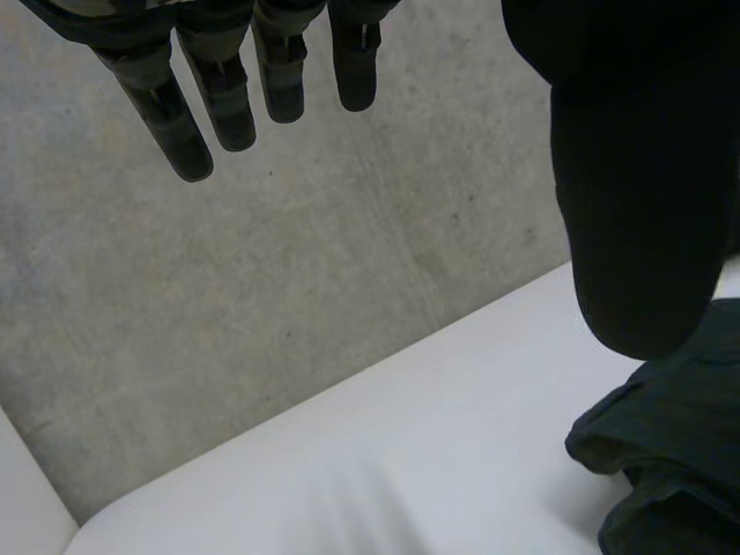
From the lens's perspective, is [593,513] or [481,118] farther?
[481,118]

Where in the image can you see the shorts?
[671, 464]

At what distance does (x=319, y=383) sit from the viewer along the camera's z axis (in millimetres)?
676

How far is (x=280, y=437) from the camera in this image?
58.0 centimetres

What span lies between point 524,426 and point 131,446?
0.521 m

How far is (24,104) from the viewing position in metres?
0.551

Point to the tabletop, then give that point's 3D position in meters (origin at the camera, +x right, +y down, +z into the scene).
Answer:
[382,464], at (0.010, 0.172, 0.425)

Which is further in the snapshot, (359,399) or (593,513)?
(359,399)

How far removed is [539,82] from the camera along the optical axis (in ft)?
2.388

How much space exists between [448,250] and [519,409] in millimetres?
332

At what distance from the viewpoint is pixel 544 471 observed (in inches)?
13.23

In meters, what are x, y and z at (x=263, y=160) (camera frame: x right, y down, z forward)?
(-0.150, -0.168, 0.628)

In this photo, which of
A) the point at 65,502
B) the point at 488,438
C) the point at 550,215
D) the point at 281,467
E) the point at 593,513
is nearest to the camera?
the point at 593,513

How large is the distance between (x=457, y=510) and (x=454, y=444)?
85 millimetres

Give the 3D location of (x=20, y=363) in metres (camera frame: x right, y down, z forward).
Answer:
(-0.448, 0.105, 0.574)

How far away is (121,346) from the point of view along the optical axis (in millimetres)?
602

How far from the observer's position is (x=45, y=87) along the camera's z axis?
555 millimetres

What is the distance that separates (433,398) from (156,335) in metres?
0.378

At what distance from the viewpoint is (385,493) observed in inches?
15.00
